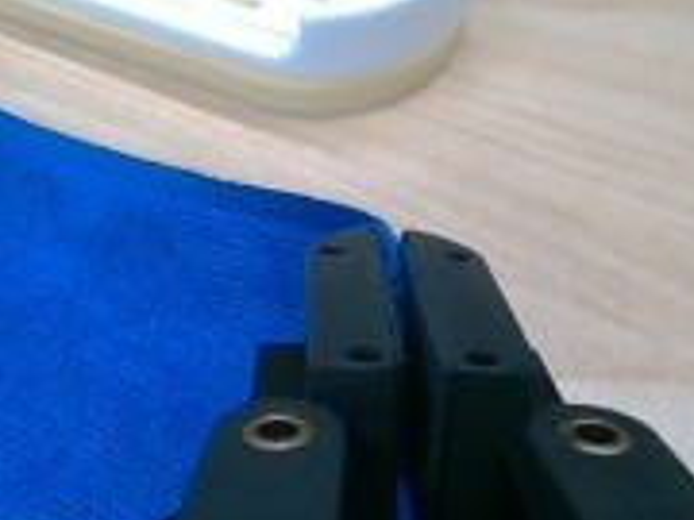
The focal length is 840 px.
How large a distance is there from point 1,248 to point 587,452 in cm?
13.6

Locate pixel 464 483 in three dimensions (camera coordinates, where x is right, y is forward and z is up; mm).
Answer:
(11, 78, -21)

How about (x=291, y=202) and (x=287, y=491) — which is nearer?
(x=287, y=491)

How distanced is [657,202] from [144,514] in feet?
0.38

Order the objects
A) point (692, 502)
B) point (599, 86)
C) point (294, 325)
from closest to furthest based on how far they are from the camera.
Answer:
point (692, 502) → point (294, 325) → point (599, 86)

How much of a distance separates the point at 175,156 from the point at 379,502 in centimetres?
12.2

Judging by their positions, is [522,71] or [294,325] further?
[522,71]

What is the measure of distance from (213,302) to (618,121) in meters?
0.10

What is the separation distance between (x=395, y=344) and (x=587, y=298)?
0.270 ft

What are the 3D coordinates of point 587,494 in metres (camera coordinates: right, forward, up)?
(0.018, 0.063, -0.018)

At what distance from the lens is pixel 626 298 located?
15.5cm

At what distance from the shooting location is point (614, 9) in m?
0.21

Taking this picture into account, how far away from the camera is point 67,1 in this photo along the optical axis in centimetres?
20.4

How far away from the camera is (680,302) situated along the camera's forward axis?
154 mm

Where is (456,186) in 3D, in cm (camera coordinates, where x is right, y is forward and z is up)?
(2.3, 17.5, 1.5)

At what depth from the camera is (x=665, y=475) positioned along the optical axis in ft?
0.21

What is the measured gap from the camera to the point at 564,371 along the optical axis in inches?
5.74

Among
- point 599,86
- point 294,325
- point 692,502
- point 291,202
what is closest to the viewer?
point 692,502

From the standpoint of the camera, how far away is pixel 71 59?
209 mm

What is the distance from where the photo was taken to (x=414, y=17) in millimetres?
178

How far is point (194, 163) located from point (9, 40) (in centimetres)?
7.3

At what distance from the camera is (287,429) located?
0.07 metres

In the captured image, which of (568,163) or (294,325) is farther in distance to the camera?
(568,163)
